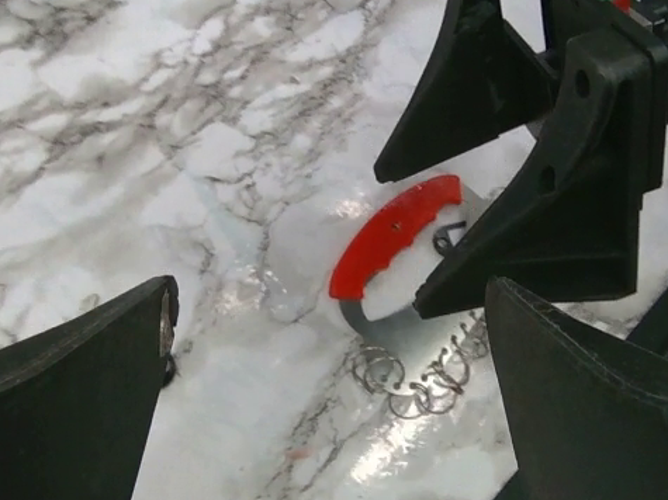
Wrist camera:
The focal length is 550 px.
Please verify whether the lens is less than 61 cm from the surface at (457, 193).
yes
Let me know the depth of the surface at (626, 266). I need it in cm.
19.0 cm
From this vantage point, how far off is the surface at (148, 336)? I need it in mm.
132 mm
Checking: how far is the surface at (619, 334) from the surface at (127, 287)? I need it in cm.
31.5 cm
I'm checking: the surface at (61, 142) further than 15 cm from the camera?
yes
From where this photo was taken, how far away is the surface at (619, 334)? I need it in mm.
370 mm
